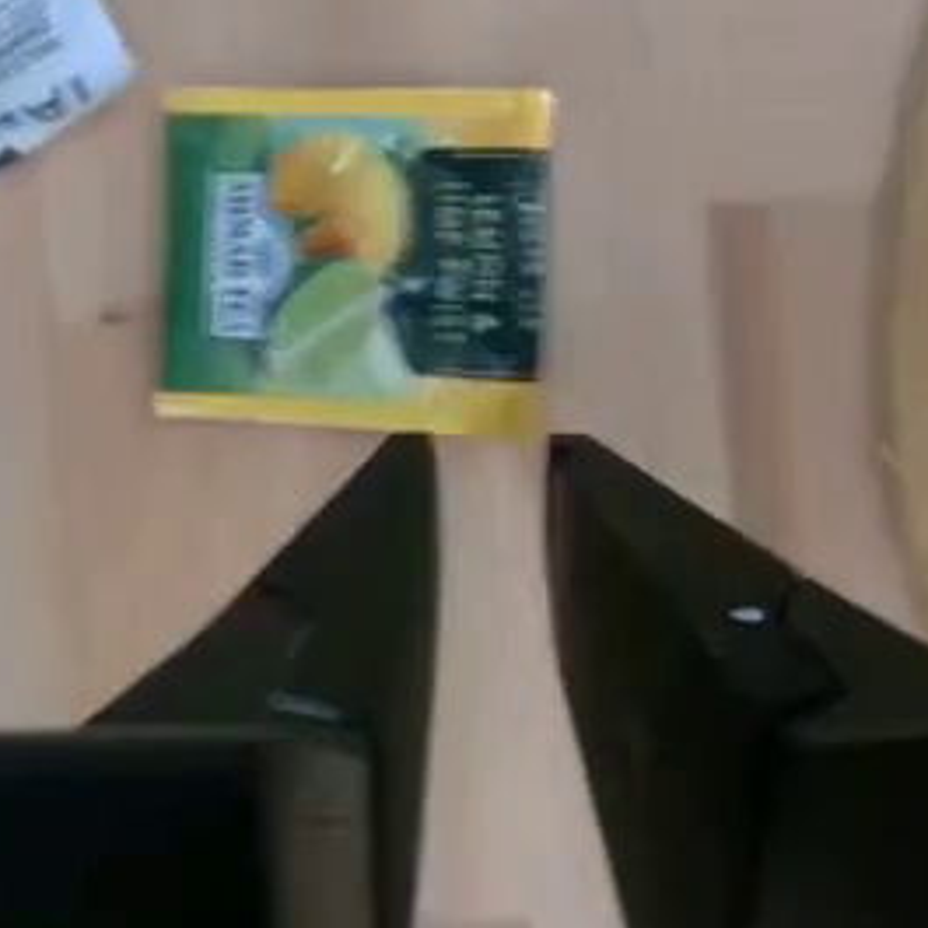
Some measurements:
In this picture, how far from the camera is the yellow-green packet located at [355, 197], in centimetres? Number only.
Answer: 21.9
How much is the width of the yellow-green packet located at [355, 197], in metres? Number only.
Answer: 0.075
